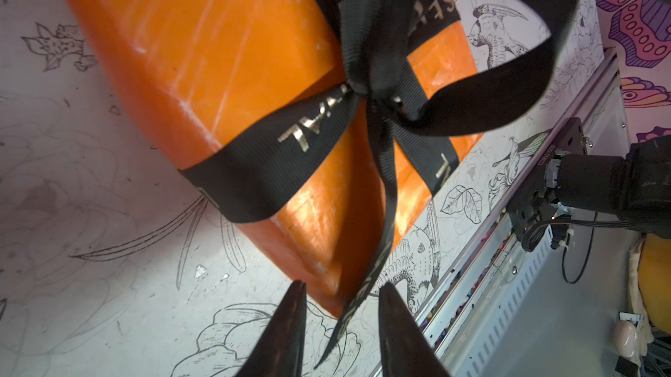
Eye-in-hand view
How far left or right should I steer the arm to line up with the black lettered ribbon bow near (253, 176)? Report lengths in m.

Estimate: 0.028 m to the left.

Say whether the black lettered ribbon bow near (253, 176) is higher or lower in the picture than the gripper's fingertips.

In the picture, the black lettered ribbon bow near (253, 176) appears higher than the gripper's fingertips.

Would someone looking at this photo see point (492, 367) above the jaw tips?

No.

